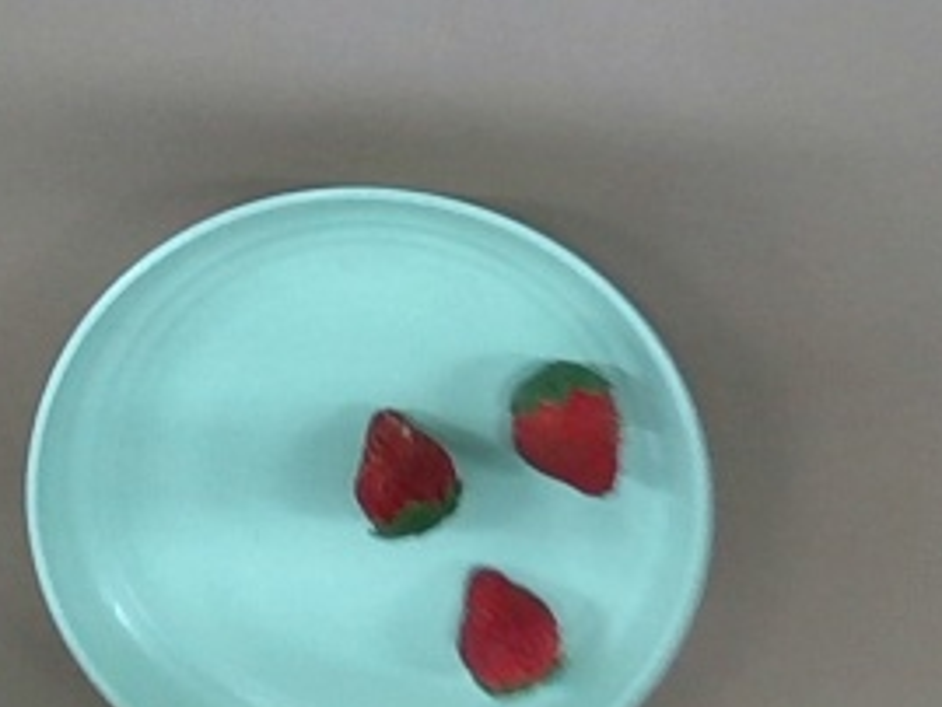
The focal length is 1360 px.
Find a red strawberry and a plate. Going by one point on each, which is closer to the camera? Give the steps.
Red strawberry: pixel (565, 425), depth ≈ 38.5 cm
Plate: pixel (271, 642), depth ≈ 42.7 cm
Comparison: 38.5 < 42.7
Closer to the camera: red strawberry
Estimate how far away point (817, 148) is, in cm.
38.6
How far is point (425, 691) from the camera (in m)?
0.427
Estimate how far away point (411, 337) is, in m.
0.400
